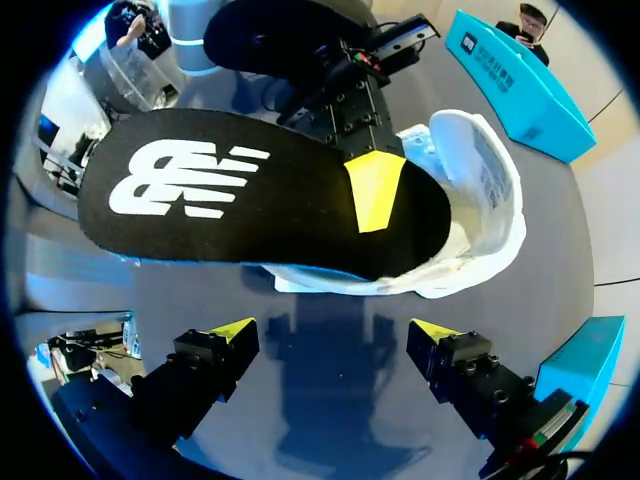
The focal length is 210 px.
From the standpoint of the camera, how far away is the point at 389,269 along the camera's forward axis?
112mm

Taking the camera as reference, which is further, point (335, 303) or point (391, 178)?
point (335, 303)

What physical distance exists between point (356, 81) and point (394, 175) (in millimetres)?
55

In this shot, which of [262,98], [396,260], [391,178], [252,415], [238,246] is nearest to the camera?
[238,246]

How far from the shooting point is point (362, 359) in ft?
0.637

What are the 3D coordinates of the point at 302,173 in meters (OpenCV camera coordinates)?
(-0.012, -0.029, 0.080)

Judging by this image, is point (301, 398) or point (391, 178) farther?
point (301, 398)

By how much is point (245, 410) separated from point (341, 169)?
0.273m

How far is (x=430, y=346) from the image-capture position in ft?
0.253

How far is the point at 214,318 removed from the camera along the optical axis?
20.1cm

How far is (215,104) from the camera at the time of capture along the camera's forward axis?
25.6cm

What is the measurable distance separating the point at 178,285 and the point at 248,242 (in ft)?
0.720

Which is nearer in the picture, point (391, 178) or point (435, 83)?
point (391, 178)

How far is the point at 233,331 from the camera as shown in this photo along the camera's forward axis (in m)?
0.084

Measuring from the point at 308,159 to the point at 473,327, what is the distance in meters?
0.250

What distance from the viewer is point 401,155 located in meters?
0.092

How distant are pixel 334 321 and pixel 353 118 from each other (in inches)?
7.00

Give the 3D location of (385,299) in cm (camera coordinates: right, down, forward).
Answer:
(5.3, 5.4, 20.5)

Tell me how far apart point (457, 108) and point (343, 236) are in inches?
13.65

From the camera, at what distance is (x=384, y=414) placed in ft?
0.593

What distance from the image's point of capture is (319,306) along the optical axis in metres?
0.204

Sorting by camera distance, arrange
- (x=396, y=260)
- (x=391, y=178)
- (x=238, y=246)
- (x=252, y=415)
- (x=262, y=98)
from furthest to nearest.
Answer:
1. (x=262, y=98)
2. (x=252, y=415)
3. (x=396, y=260)
4. (x=391, y=178)
5. (x=238, y=246)

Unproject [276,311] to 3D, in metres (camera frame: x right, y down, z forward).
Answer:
(-0.059, 0.067, 0.203)
